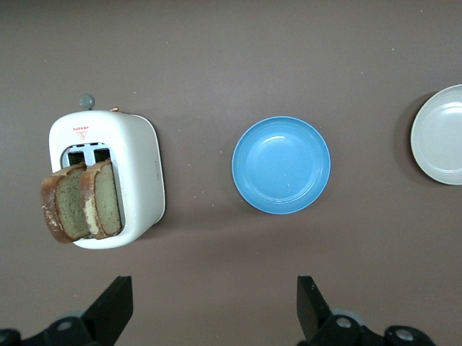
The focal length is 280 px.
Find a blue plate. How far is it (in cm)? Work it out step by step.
Pixel: (281, 165)
Edges: (232, 165), (330, 165)
Span in the image = 330 − 232 = 98 px
Physical span ≈ 19.9 cm
Distance = focal length × physical span / span in the image = 280 × 19.9 / 98 = 56.9 cm
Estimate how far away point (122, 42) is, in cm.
56.5
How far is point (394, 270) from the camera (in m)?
0.61
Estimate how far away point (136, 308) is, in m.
0.64
